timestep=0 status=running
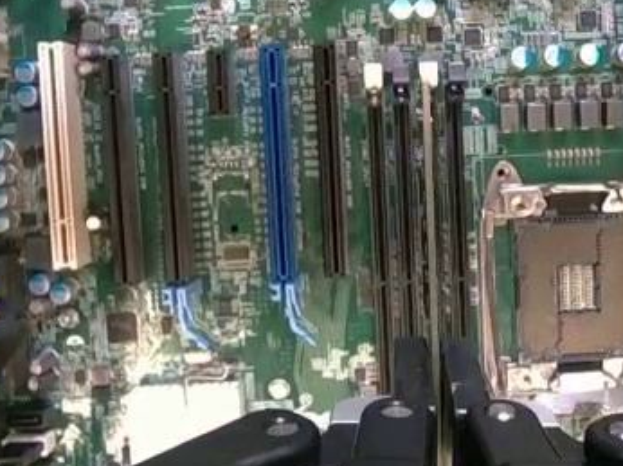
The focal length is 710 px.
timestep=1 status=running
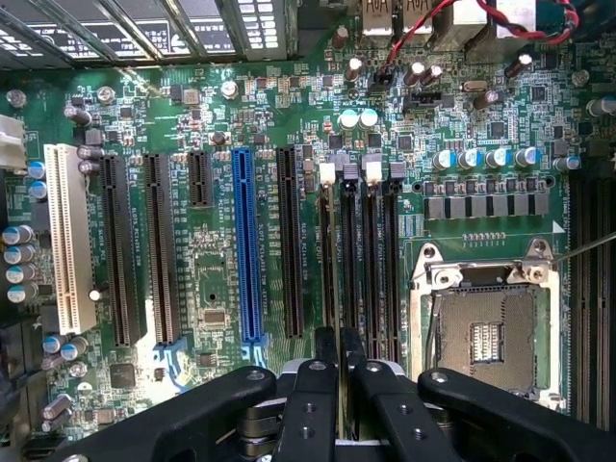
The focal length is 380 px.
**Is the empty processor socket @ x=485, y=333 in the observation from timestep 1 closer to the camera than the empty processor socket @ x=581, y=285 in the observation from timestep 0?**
Yes.

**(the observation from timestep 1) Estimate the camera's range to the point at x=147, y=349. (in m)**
0.188 metres.

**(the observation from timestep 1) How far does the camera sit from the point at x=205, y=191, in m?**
0.179 metres.

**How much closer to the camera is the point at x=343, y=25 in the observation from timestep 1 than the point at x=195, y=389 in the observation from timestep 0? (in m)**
0.125 metres.

